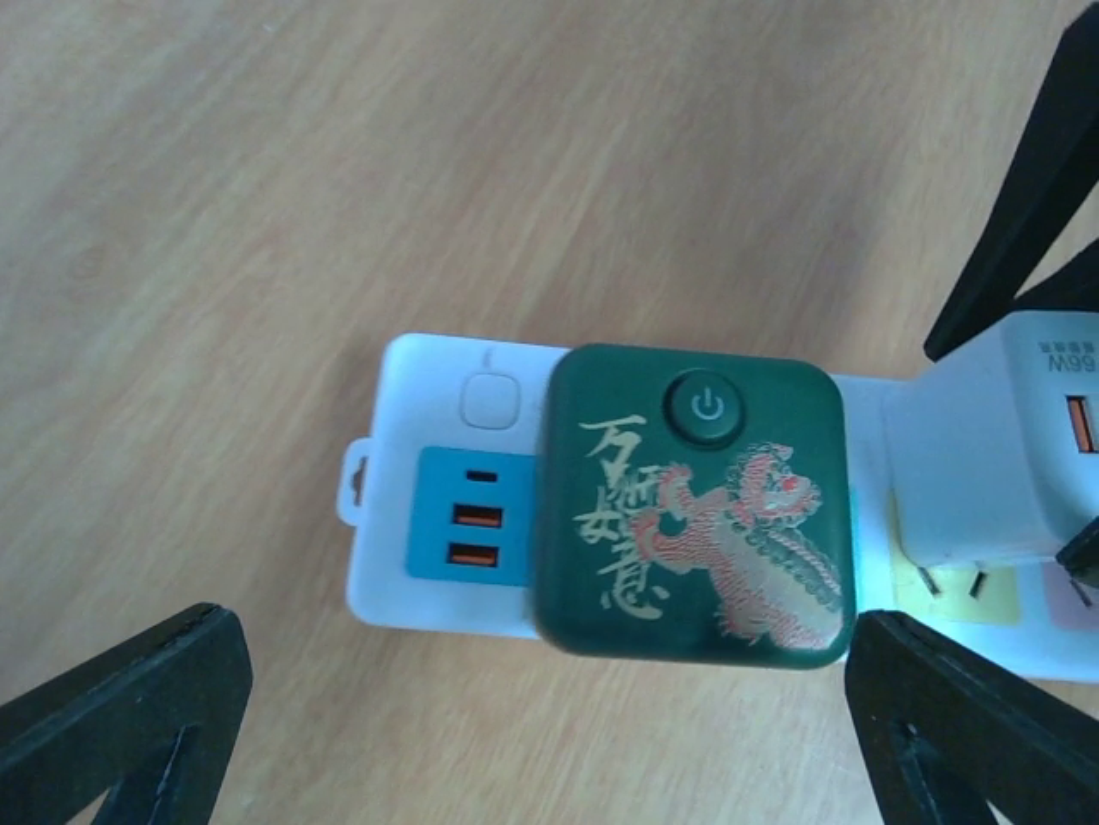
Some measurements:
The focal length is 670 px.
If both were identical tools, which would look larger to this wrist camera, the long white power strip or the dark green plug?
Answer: the dark green plug
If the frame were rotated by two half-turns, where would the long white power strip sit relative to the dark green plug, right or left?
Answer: left
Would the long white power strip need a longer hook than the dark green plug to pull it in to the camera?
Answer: yes
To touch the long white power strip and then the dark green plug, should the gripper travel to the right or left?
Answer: right
